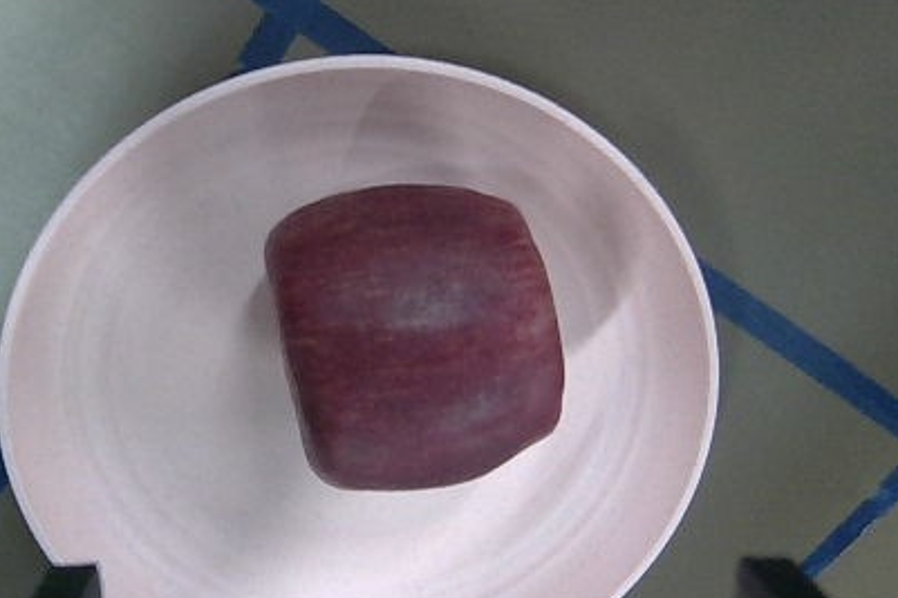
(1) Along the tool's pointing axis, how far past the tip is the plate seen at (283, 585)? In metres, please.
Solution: 0.160 metres
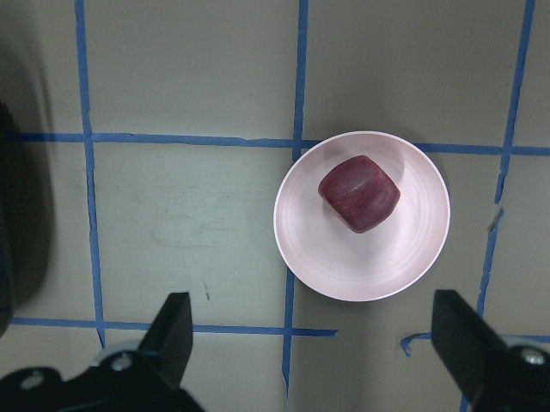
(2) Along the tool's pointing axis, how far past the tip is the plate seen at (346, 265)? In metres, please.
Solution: 0.313 metres
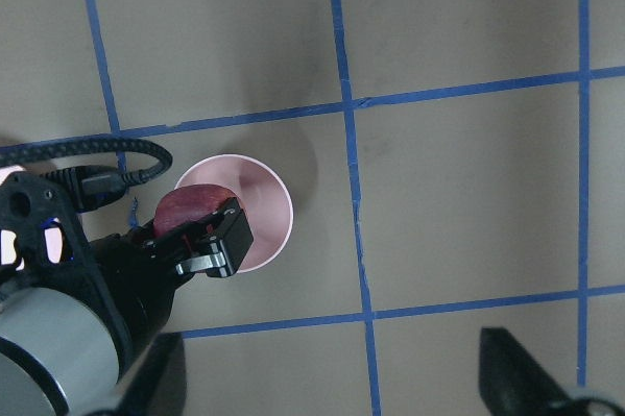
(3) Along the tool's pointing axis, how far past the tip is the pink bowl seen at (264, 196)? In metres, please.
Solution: 0.355 metres
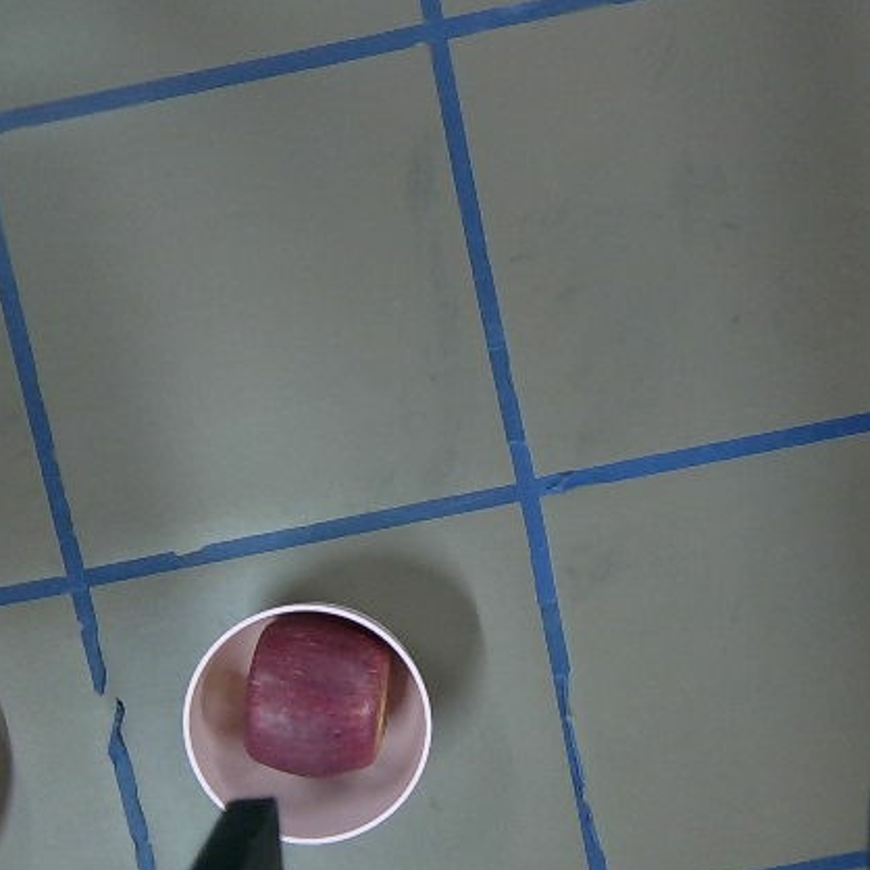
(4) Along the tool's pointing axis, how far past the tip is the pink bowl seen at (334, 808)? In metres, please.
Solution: 0.313 metres
